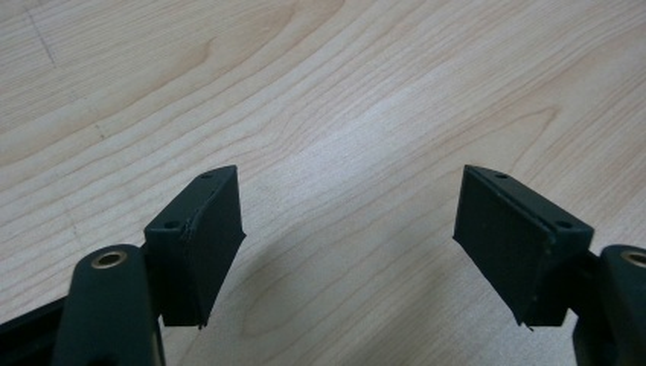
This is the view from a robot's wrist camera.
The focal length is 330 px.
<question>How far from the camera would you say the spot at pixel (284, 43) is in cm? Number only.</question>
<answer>16.4</answer>
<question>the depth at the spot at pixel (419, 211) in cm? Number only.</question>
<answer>12.0</answer>
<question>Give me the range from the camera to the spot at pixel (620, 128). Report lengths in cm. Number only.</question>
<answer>13.6</answer>
